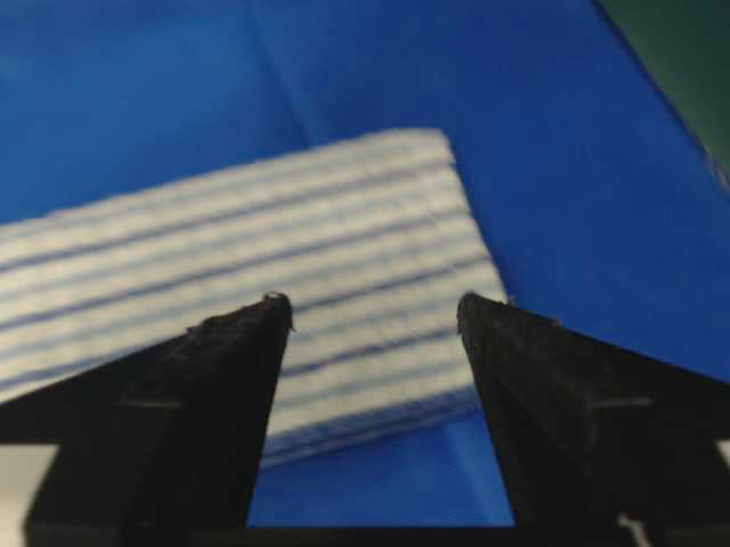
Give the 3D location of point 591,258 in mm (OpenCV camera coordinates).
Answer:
(101, -11, 324)

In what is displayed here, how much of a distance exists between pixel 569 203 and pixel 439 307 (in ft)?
0.273

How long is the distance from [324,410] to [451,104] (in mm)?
169

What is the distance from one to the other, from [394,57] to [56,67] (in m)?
0.176

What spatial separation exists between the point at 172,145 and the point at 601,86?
0.214 meters

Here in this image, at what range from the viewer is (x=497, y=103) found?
1.199ft

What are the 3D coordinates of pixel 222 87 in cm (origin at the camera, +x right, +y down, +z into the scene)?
(-6.9, -9.9, 37.5)

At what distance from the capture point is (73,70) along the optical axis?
0.383 metres

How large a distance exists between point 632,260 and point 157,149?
8.88 inches

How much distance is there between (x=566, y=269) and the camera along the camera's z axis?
32.1 centimetres

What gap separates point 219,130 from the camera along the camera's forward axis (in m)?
0.361

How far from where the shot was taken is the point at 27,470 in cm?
7.7

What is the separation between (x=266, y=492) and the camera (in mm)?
282

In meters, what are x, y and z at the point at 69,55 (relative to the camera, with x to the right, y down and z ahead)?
(-0.153, -0.120, 0.389)

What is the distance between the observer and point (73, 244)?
32.6 centimetres

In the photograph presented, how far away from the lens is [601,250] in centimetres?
32.6

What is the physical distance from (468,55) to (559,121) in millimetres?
61

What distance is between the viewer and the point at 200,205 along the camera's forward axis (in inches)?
13.17
